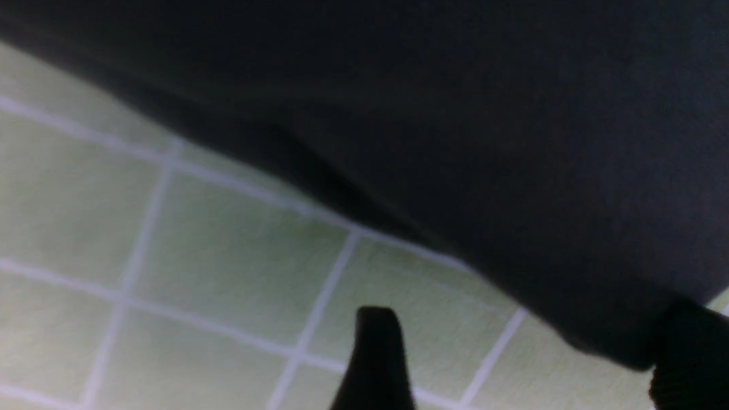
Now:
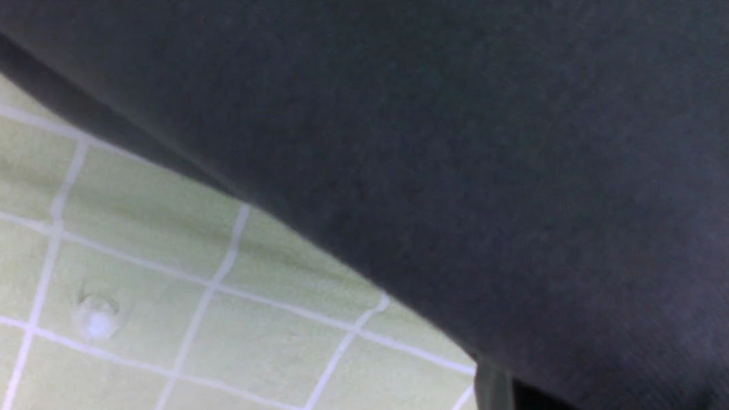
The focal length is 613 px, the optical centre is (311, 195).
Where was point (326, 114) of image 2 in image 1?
out of view
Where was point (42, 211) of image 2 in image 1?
out of view
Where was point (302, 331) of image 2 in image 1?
out of view
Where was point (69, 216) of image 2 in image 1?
out of view
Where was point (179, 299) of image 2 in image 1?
out of view
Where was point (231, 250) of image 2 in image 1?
out of view
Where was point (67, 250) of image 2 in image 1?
out of view
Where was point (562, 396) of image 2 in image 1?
on the gripper
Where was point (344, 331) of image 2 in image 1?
out of view
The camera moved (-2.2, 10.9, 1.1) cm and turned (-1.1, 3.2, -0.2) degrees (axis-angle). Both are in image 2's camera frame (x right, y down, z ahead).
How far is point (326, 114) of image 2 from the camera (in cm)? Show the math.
Same point in image 1: out of view, so can't triangulate
Depth by eye ≈ 11.3 cm
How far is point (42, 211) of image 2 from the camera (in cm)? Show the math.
Same point in image 1: out of view, so can't triangulate
Depth by eye ≈ 18.0 cm
